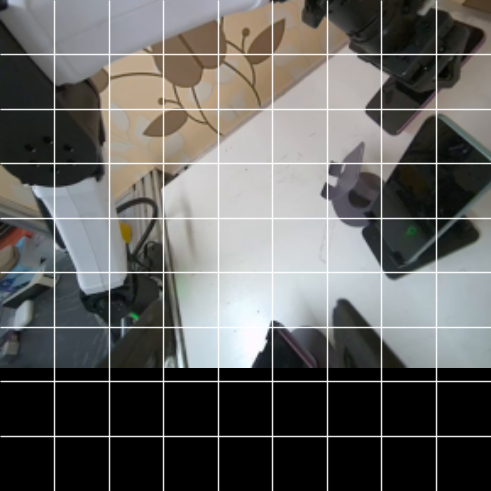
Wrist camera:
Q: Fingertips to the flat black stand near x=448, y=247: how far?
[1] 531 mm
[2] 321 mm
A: [2]
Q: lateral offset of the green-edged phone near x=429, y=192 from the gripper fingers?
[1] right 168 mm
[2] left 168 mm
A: [1]
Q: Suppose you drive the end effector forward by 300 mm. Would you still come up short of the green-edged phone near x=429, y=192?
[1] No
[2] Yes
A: [1]
